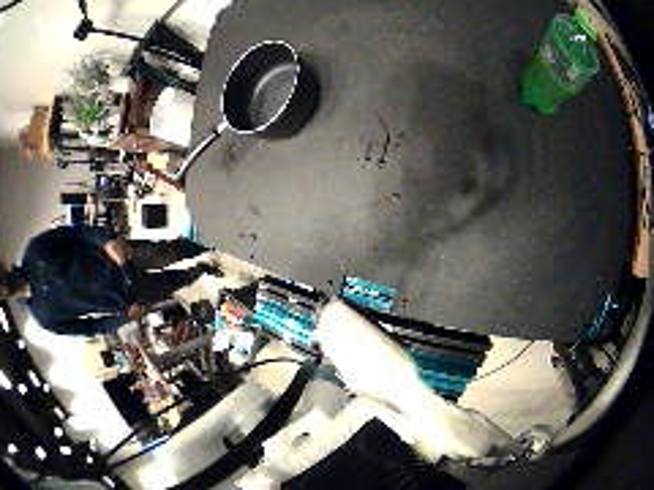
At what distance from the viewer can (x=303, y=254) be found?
0.42m

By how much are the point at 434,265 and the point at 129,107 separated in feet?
5.22

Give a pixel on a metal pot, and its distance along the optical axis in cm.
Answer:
(260,85), 38.8 cm

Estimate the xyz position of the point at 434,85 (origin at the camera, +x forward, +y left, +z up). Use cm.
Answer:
(26.5, -18.9, 24.9)

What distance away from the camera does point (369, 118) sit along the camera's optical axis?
0.32m

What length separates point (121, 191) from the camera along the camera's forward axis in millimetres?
3319

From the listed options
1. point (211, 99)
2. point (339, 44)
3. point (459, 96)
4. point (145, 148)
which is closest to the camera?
point (459, 96)

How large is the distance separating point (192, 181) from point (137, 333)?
2.00 m

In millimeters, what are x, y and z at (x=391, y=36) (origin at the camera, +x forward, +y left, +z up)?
(264, -140, 374)

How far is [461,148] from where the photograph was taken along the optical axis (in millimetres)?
274

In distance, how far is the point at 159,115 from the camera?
31.41 inches

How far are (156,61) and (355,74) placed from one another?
1.26m

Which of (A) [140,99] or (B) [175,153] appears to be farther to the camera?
(B) [175,153]

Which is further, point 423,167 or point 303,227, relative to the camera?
point 303,227

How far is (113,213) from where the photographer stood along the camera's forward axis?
139.78 inches

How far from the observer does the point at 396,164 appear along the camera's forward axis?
0.32m

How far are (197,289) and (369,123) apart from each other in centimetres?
264.5

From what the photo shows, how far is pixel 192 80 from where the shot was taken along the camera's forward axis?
0.95 meters
